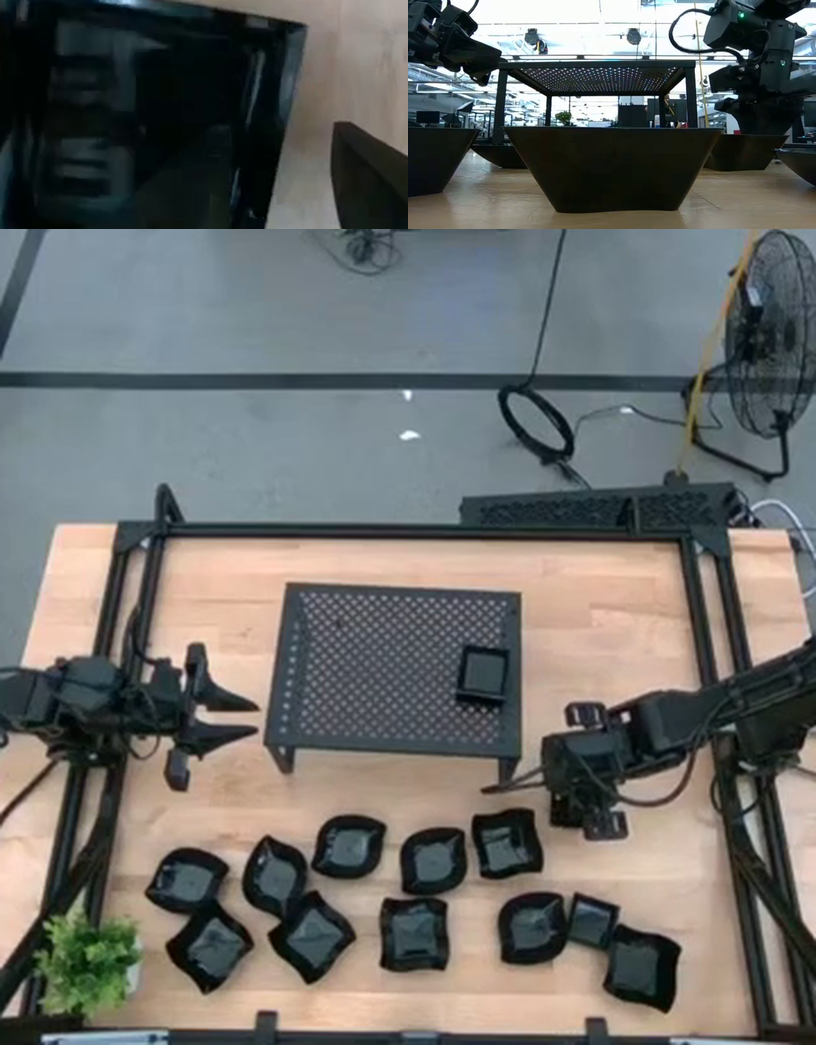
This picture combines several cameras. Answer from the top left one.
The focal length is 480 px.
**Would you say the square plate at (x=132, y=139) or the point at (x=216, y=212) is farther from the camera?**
square plate at (x=132, y=139)

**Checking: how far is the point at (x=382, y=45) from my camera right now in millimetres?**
111

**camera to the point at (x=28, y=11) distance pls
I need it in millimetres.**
110

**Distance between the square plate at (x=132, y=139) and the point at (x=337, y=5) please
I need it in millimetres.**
58

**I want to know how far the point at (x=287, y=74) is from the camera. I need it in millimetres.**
108

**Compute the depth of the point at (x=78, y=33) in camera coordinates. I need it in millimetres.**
110

